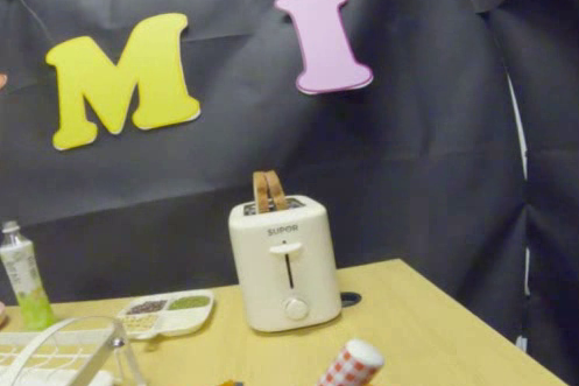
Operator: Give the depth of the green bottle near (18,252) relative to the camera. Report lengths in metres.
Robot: It's roughly 0.504 metres from the lens.
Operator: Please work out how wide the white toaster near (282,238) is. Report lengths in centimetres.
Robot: About 12.4 centimetres.
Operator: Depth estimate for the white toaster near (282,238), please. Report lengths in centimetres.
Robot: 44.9 centimetres.
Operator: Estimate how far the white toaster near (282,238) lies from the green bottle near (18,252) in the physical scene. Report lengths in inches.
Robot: I'd say 17.6 inches.
